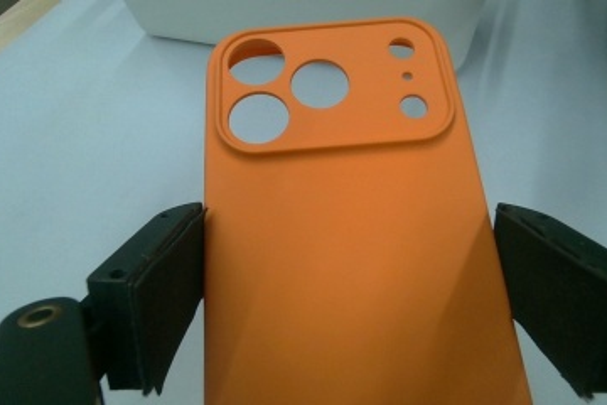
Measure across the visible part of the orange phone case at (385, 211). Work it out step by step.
Actual size ~ 6.7 cm
Edge pixels: (208, 211), (486, 211)
Size in the image = 486 - 208 = 278 px
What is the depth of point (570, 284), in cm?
6.4
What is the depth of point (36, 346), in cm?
5.1
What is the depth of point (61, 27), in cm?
33.7
